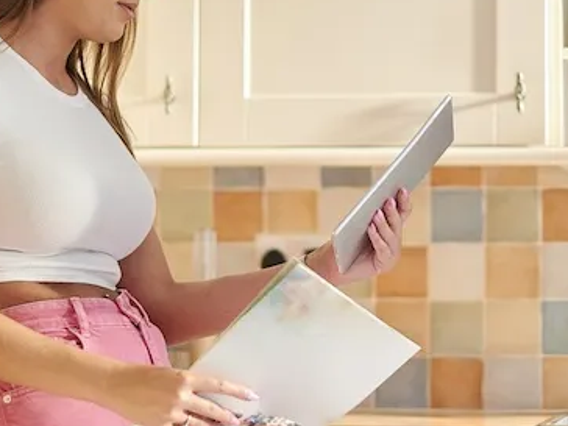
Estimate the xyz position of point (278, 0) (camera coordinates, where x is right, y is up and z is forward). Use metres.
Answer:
(-0.01, 0.38, 3.70)

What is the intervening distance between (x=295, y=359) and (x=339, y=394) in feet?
0.34

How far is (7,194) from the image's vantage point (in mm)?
2372

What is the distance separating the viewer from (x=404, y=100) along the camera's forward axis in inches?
144

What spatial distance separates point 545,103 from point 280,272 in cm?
142

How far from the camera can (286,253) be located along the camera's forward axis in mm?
4009

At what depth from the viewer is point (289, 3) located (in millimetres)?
3701

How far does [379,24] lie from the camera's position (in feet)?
12.1

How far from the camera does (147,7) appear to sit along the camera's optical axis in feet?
12.3

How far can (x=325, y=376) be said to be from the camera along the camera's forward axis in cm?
222

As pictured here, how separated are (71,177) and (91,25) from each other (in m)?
0.21

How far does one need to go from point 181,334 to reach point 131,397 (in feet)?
1.83

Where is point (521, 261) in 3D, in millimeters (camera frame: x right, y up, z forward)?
(460, -93, 3992)

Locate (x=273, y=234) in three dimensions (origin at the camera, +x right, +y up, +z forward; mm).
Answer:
(-20, -43, 4046)

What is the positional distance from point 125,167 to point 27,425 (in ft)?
1.23

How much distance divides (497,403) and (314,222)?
0.50 meters

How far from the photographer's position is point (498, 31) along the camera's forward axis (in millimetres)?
3640

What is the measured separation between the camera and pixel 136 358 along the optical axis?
96.0 inches
